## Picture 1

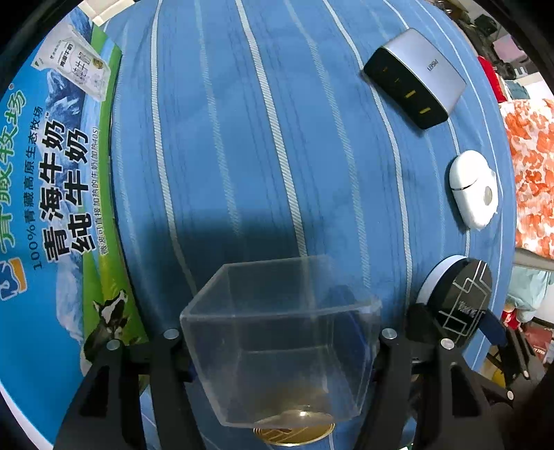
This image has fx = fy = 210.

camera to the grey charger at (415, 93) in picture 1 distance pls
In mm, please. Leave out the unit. 87
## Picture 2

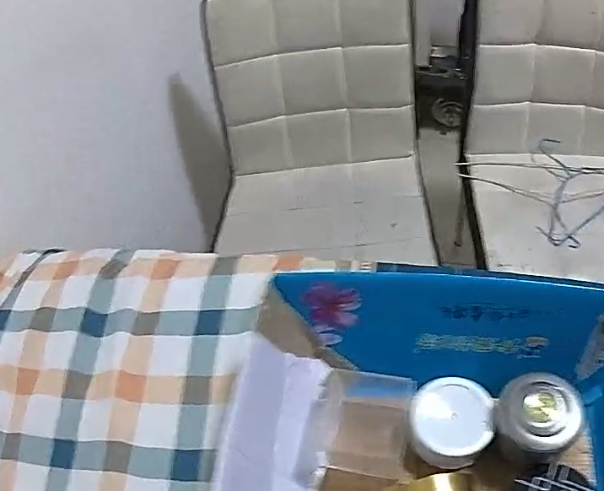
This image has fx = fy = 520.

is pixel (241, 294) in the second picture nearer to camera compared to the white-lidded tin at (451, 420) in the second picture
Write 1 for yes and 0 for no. 0
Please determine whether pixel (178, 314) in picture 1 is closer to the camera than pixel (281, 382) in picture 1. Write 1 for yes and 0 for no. 0
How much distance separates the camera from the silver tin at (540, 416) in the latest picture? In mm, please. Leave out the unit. 344
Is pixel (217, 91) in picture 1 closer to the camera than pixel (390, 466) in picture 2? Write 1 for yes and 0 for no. 1
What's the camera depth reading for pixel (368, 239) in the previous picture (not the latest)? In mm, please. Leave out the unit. 117
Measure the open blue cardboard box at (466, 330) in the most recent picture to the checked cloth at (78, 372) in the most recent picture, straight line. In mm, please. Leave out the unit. 399
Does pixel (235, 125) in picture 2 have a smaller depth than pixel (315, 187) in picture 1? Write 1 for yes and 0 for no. 0
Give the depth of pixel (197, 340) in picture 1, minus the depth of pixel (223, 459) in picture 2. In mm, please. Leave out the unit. -247
